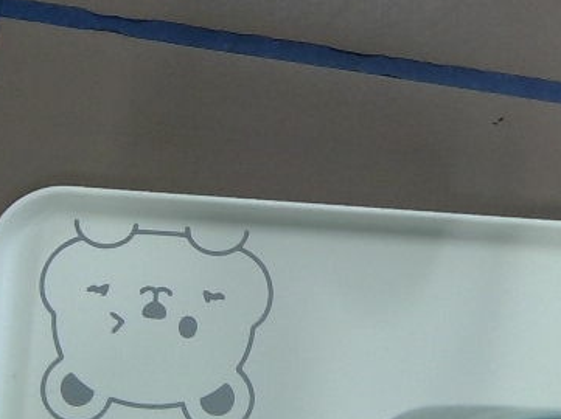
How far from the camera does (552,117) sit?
327 mm

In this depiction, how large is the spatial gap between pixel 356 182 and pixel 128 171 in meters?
0.103

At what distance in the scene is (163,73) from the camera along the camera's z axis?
1.070 ft

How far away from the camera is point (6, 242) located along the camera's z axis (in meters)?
0.316

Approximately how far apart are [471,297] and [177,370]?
0.438ft

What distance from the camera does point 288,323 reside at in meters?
0.321

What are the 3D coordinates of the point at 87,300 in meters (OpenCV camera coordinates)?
(-0.085, 0.040, 0.320)

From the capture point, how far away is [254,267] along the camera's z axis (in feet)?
1.055

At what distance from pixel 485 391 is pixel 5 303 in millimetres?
214

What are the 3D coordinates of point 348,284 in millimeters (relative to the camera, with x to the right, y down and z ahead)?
(30, 33, 322)

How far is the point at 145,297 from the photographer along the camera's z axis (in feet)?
1.051

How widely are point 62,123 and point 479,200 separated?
0.192m

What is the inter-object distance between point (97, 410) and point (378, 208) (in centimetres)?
15.2

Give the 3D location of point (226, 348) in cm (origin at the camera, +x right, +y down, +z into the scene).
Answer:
(-2.4, 6.1, 32.0)

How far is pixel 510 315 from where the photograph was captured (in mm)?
322

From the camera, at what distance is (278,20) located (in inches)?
12.91

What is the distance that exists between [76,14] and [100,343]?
150 millimetres

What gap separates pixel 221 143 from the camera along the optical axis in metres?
0.325
